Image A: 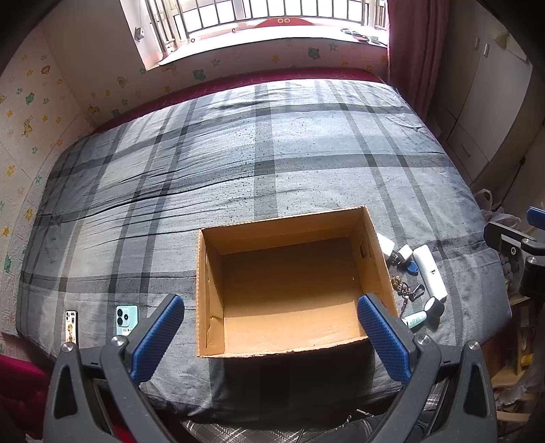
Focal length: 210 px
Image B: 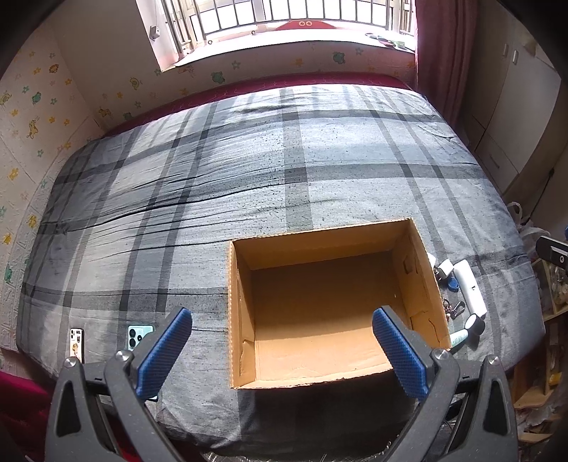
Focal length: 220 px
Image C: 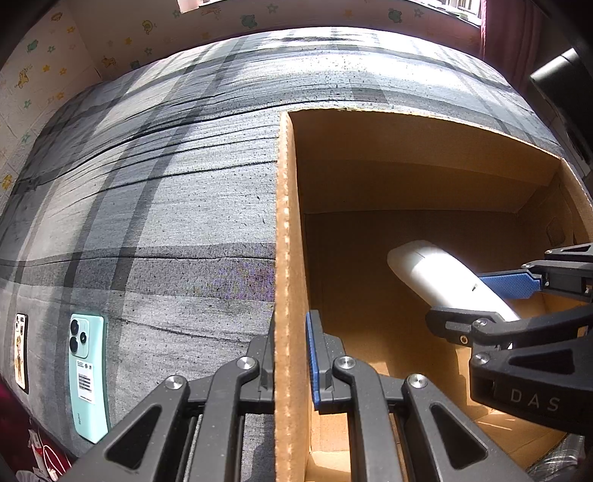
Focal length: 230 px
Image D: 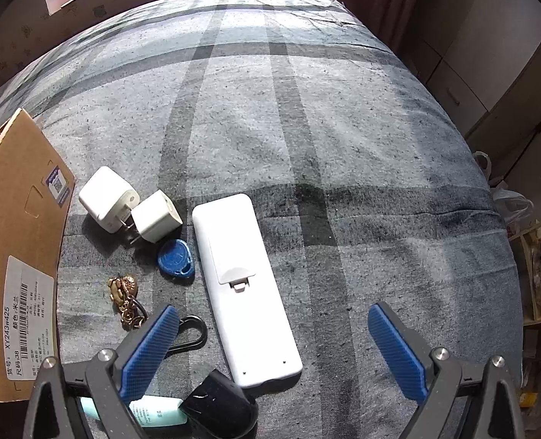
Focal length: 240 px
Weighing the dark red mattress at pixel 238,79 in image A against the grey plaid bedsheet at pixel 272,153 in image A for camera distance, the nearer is the grey plaid bedsheet.
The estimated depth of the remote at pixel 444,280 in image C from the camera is 4.9 in.
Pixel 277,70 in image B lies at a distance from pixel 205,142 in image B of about 29.8 in.
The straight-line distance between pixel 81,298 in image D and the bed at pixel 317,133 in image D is 10.5 in.
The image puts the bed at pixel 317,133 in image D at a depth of 8.6 in.
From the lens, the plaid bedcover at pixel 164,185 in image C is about 10.5 in away.
